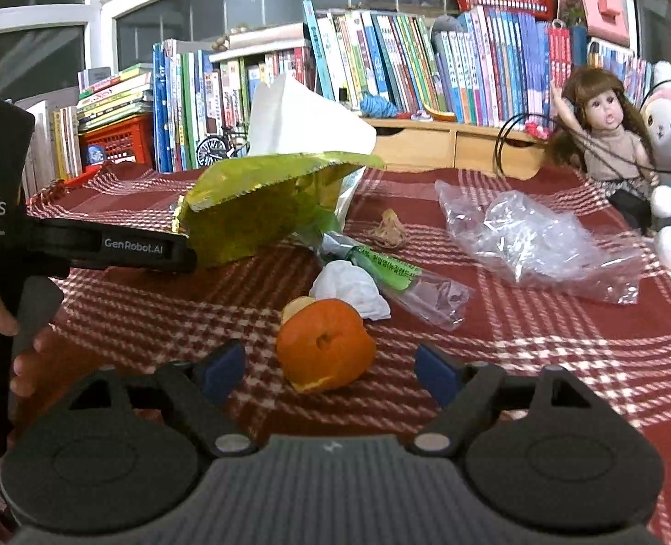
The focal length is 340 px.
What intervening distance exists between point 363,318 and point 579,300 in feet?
0.567

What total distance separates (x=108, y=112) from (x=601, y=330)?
917mm

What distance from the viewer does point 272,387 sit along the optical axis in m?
0.171

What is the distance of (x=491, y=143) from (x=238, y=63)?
0.509 m

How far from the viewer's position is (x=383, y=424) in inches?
5.86

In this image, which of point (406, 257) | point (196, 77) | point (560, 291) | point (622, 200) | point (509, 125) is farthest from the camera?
point (196, 77)

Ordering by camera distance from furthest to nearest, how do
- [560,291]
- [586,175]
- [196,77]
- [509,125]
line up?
1. [196,77]
2. [509,125]
3. [586,175]
4. [560,291]

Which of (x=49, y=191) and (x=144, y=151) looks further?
(x=144, y=151)

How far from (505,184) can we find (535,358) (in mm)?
387

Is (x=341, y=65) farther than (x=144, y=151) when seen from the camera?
No

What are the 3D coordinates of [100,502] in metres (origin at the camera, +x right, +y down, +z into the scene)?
(-0.037, 0.037, 0.035)

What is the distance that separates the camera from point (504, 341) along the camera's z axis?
190mm

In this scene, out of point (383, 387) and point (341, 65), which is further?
point (341, 65)

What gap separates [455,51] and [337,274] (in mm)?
505

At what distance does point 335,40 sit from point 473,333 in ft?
1.963

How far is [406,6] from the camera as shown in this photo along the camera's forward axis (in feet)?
2.155

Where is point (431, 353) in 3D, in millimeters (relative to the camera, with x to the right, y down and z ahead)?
(34, 29, 115)

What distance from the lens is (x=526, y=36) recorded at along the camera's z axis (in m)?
0.439

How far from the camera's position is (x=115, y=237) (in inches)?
6.52

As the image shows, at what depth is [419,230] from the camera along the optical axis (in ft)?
1.093

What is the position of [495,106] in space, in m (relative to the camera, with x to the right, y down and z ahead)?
(0.289, -0.297, 0.513)

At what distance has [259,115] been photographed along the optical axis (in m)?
0.285

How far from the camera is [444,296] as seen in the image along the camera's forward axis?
0.692ft
